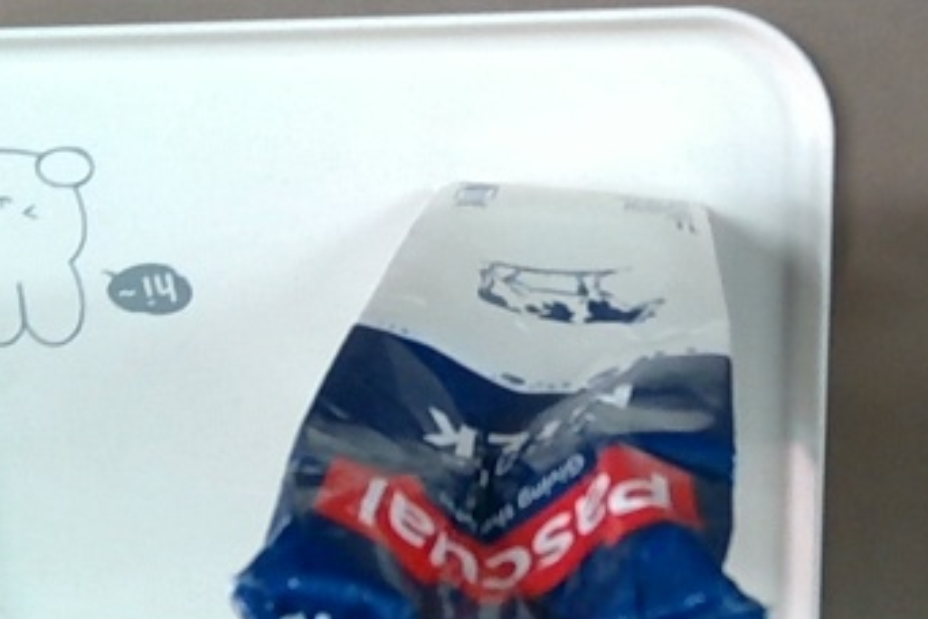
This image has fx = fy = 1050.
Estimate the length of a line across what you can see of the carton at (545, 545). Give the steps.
True size ≈ 5.3 cm
Edge pixels: (264, 545), (731, 545)
Size in pixels = 731 − 264 = 467 px
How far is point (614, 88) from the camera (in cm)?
28.3
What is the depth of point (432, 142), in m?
0.30
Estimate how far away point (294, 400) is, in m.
0.33
